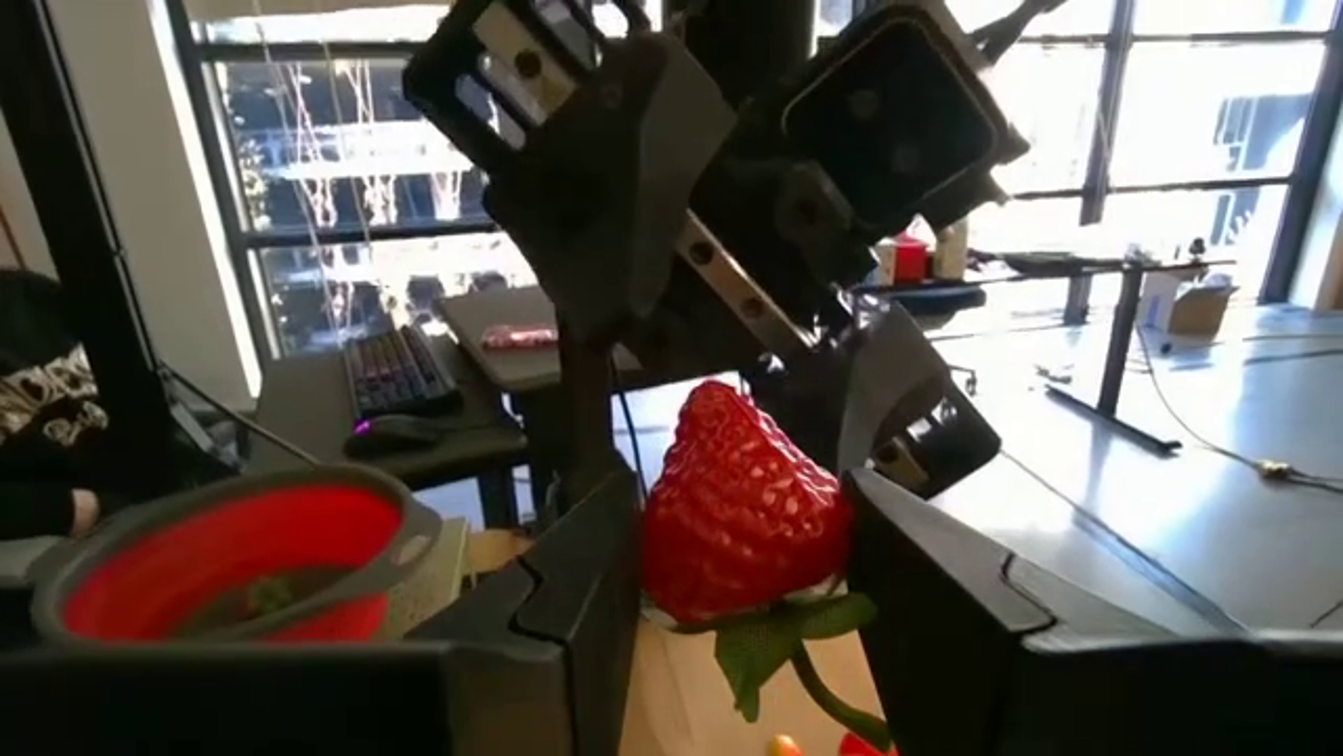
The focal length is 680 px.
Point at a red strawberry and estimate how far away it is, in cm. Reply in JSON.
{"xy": [748, 515], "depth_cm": 8.9}
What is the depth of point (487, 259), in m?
3.590
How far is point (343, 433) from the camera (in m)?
0.942
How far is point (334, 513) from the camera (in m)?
0.504
